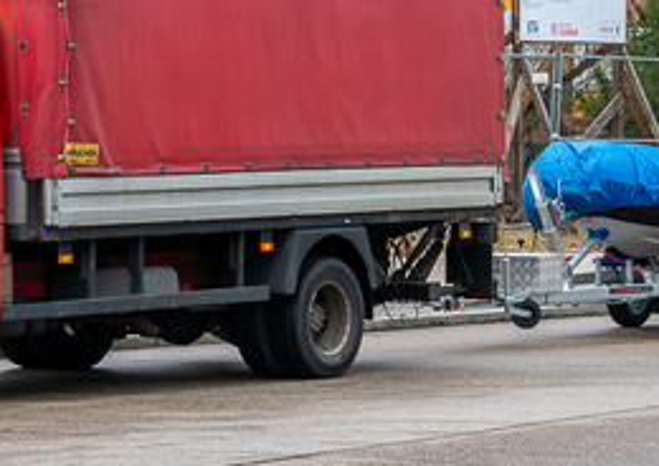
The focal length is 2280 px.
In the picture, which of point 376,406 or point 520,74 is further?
point 520,74

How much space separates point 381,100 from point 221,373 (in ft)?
7.02

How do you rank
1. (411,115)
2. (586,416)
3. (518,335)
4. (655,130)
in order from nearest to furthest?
(586,416)
(411,115)
(518,335)
(655,130)

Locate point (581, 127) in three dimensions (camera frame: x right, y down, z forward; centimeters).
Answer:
(366, -153, 3322)

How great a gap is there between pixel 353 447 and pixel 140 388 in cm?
330

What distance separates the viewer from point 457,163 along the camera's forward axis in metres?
15.7

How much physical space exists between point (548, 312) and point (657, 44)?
13793mm

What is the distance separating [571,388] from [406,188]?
1865mm

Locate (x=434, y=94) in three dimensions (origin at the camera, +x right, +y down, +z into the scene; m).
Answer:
(0.72, -0.94, 15.58)

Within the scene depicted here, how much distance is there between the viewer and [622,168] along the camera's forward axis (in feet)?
59.5

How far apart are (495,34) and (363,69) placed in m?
1.42

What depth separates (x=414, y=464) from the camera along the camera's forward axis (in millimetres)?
10715

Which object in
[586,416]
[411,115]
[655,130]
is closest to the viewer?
[586,416]

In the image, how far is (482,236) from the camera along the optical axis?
16173 mm

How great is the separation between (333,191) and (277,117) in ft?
2.24

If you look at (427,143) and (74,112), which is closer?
(74,112)

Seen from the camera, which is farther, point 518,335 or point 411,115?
point 518,335

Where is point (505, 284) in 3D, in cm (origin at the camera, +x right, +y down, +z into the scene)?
(131, 38, 1704)

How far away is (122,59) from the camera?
530 inches

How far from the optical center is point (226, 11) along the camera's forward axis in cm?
1415

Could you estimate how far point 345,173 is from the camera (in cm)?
1486

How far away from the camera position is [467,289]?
16.2 meters

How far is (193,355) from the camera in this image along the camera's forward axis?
17.0 metres
